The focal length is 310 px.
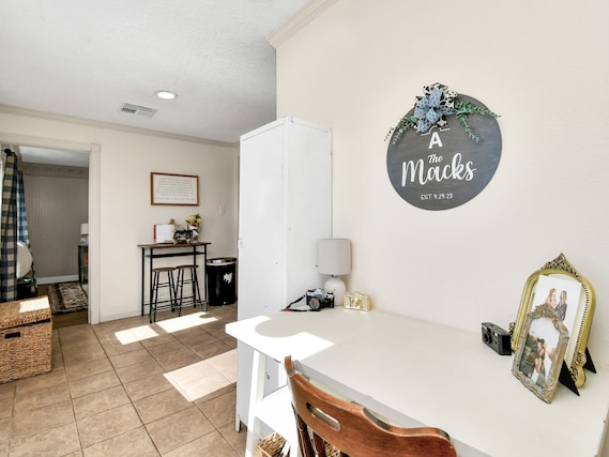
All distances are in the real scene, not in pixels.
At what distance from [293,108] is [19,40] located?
1.95 metres

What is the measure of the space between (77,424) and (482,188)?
262 centimetres

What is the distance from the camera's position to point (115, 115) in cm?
362

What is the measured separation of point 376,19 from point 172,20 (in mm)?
1267

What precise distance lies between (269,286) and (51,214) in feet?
22.2

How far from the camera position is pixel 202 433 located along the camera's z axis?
1.87 m

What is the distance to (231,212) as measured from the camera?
16.9 ft

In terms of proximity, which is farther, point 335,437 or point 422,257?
point 422,257

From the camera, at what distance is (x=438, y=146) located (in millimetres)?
1363

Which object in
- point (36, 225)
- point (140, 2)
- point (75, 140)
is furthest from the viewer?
point (36, 225)

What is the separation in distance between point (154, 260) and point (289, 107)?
3.23 m

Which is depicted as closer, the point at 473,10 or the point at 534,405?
the point at 534,405

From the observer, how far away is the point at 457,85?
1.32 meters

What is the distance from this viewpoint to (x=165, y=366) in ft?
8.95

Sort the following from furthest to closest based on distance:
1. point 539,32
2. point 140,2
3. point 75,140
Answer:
point 75,140, point 140,2, point 539,32

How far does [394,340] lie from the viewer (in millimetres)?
1185

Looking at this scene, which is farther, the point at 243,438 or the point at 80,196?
the point at 80,196

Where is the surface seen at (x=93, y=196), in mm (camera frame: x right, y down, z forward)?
(-2621, -399, 3843)

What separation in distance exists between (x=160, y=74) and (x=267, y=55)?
3.20ft

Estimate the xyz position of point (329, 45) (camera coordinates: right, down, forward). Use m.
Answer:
(0.14, -1.08, 1.85)

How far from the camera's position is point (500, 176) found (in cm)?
119

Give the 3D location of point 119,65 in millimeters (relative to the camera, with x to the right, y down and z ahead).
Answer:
(-1493, -1310, 2496)

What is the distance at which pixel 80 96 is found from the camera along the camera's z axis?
10.1 ft
